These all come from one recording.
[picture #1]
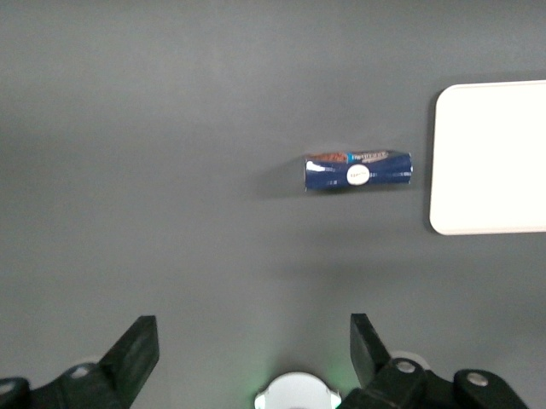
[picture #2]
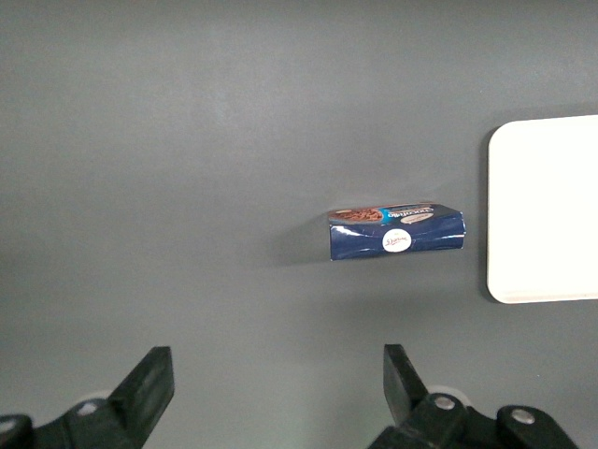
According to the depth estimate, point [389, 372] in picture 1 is 10cm from the camera.
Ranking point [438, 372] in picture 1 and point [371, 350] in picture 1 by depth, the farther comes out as point [438, 372] in picture 1.
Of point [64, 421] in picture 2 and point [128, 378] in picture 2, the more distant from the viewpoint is point [128, 378] in picture 2.
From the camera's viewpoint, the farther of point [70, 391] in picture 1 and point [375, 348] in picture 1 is point [375, 348] in picture 1.
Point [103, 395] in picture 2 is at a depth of 46cm.
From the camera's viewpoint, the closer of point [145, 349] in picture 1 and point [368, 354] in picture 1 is point [368, 354] in picture 1.
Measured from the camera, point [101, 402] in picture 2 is 11cm away.
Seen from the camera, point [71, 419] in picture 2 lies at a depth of 10cm.
